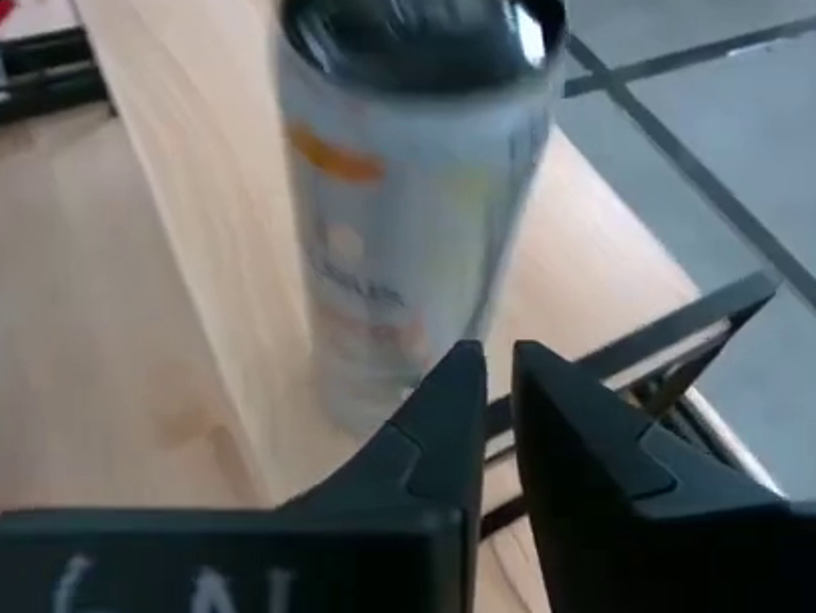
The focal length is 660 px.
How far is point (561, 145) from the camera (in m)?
0.330
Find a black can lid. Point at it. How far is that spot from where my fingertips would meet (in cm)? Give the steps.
Where the fingertips would meet: at (512, 374), depth ≈ 10.9 cm
Black can lid: at (423, 15), depth ≈ 13.0 cm
Ahead = object depth - fingertip depth = 13.0 - 10.9 = 2.1 cm
Right of the fingertips ≈ -1.6 cm
Down from the fingertips ≈ -6.8 cm
Straight-line distance = sqrt(ahead^2 + right^2 + down^2) = sqrt(2.1^2 + (-1.6)^2 + (-6.8)^2) = 7.3 cm
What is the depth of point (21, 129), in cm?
48.5
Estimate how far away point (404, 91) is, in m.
0.124
